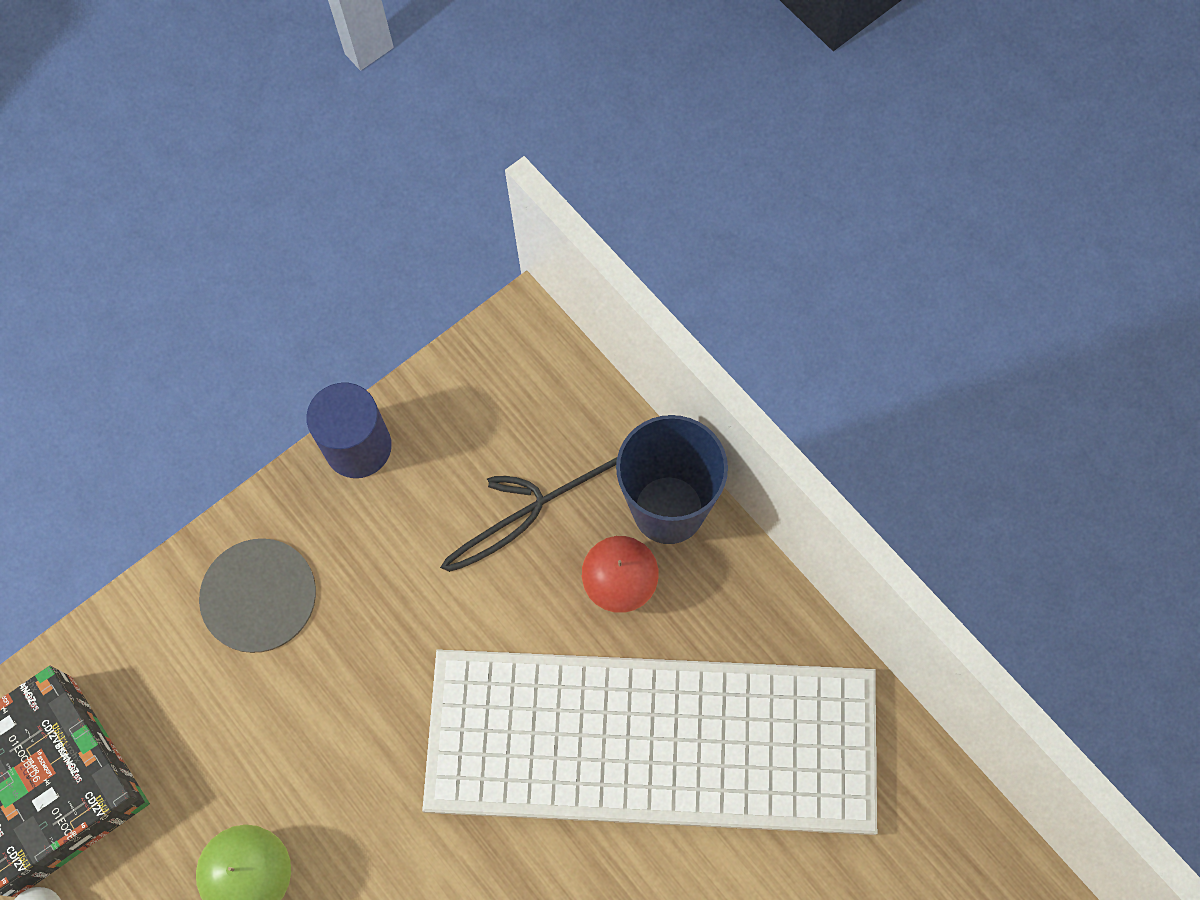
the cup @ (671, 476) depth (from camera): 4.2 feet
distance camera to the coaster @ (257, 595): 4.1 feet
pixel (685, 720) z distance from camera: 3.9 feet
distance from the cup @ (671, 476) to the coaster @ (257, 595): 1.2 feet
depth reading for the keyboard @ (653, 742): 3.9 feet
